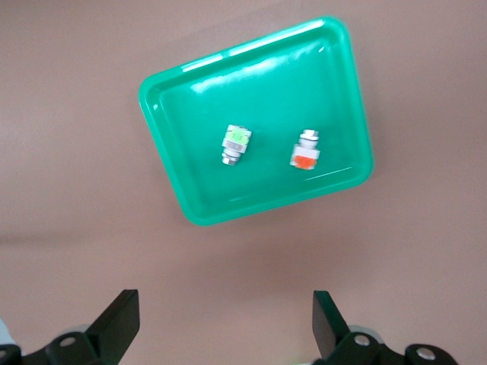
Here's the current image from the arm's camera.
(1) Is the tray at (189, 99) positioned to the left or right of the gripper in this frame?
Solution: left
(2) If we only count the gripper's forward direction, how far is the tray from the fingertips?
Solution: 33.7cm
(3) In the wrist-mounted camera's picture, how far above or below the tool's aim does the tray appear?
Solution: up by 17.5cm
